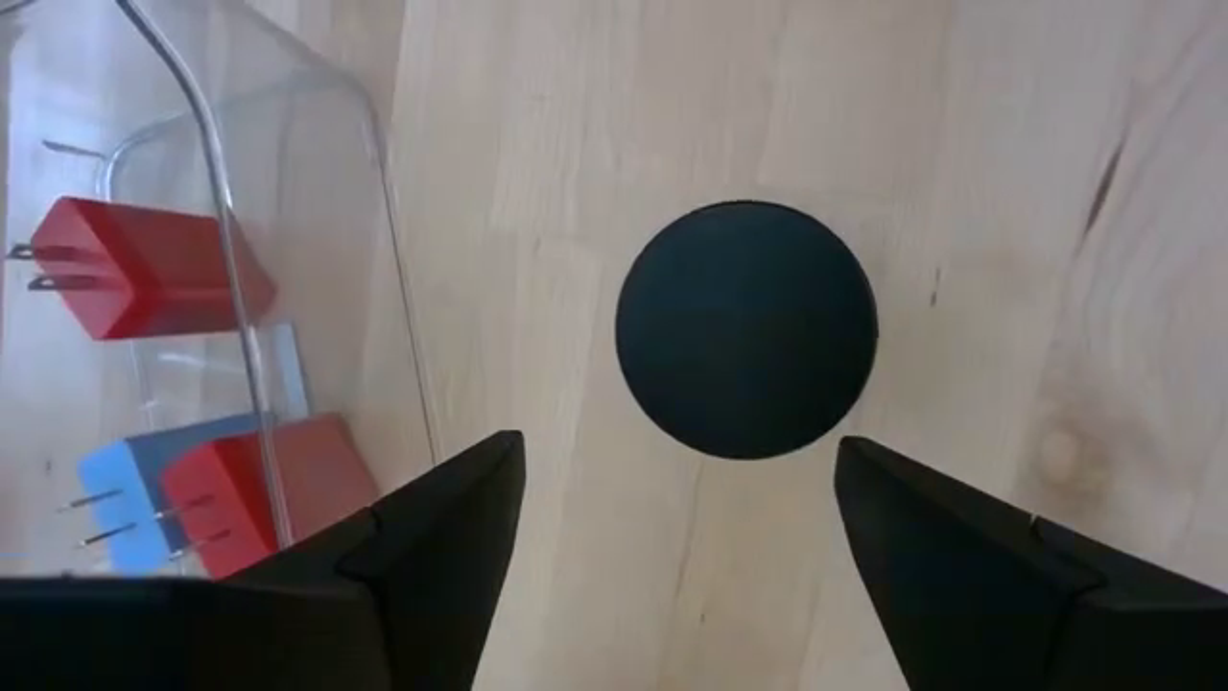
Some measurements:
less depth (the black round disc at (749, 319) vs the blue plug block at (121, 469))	the black round disc
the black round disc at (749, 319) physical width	2 inches
